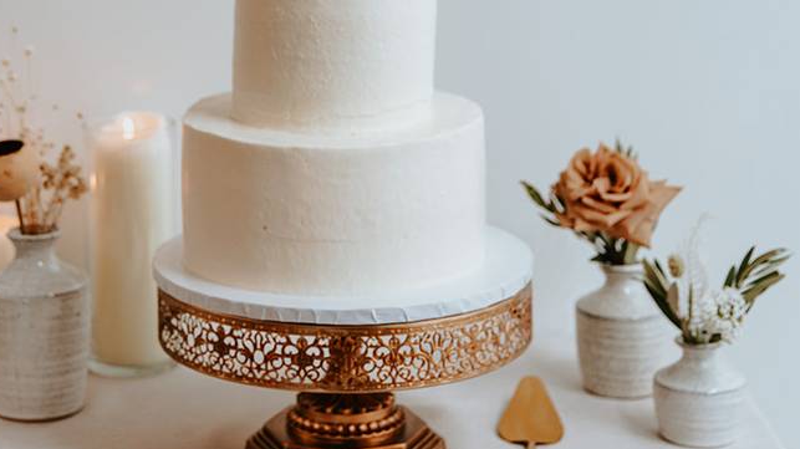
<question>Is the glass candle holder at x=128, y=238 more than 0.2 feet in width?</question>
<answer>yes</answer>
<question>Tell me the actual length of the glass candle holder at x=128, y=238. Spell it out.</question>
<answer>one foot</answer>
<question>ok so the gold ornate cake stand at x=346, y=384 and the glass candle holder at x=128, y=238, which one is further away from the camera in this shot</question>
<answer>the glass candle holder</answer>
